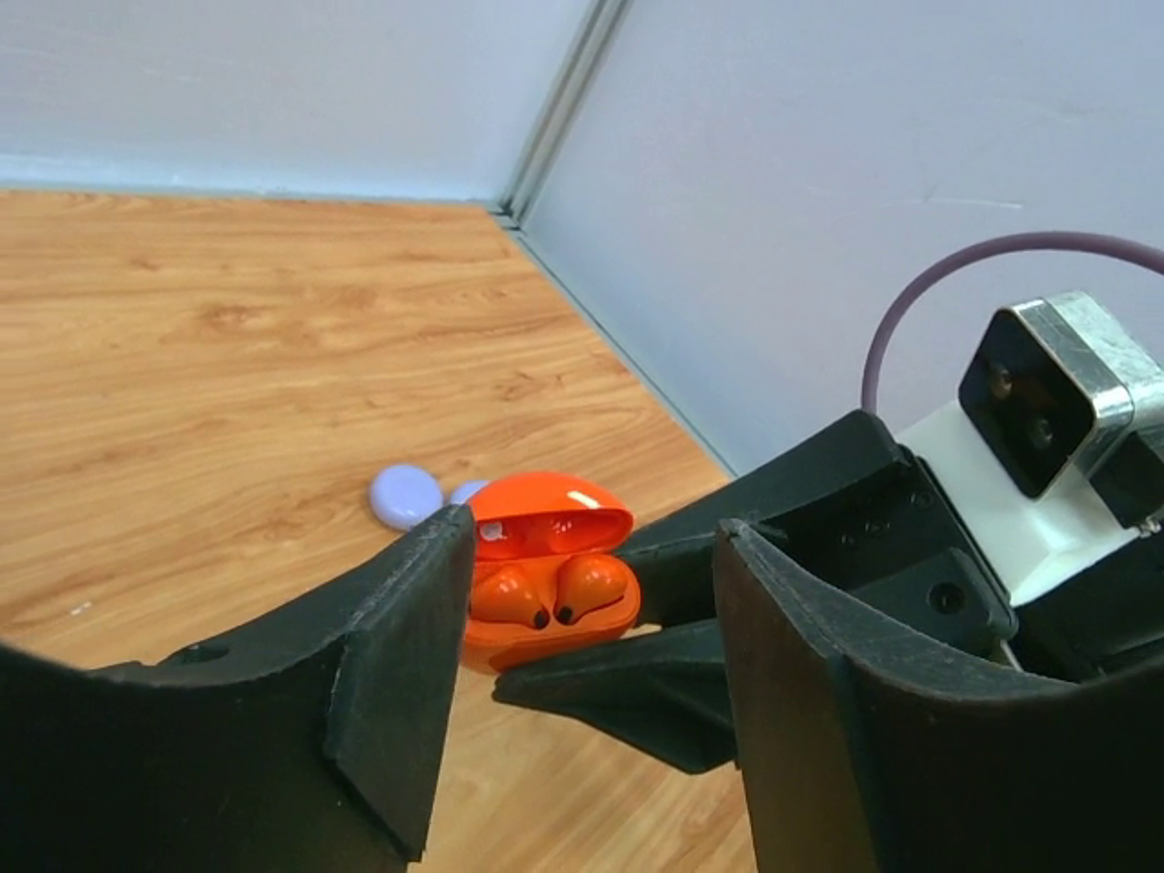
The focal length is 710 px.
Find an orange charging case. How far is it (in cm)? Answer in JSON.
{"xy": [539, 519], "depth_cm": 17.0}
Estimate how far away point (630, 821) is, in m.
0.412
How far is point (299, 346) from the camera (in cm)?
54.8
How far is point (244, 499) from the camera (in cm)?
43.5
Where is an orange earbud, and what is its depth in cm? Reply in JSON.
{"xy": [592, 581], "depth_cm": 17.0}
